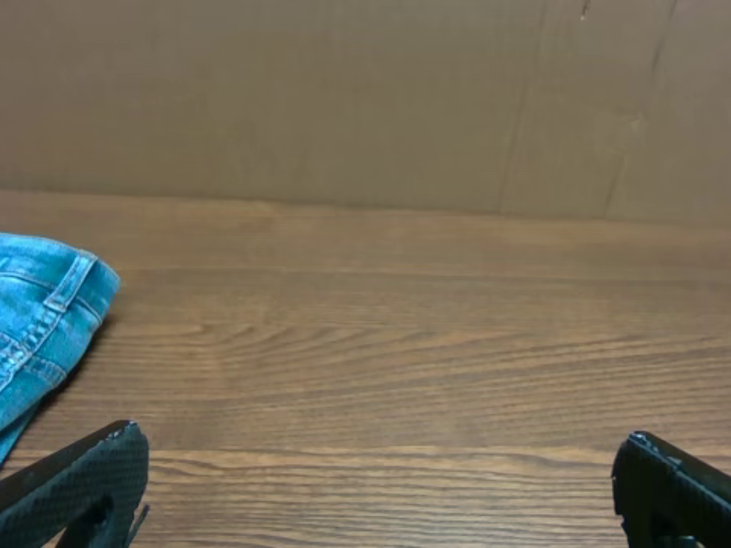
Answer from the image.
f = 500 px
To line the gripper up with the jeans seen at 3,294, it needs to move 23.8 cm left.
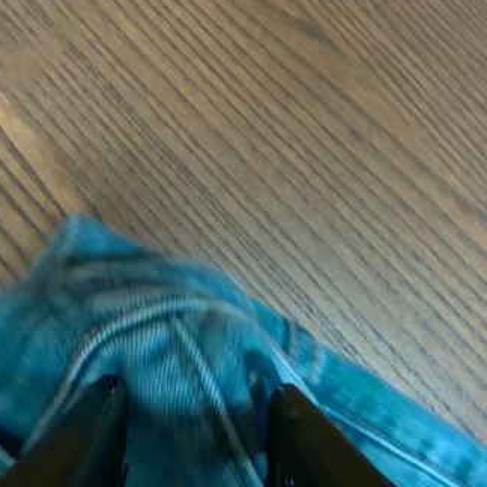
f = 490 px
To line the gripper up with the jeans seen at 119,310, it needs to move 2.6 cm left.
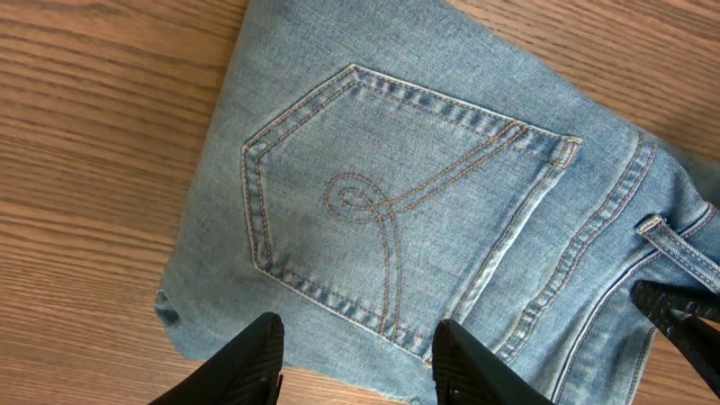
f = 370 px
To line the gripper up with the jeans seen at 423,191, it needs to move 3.3 cm right.
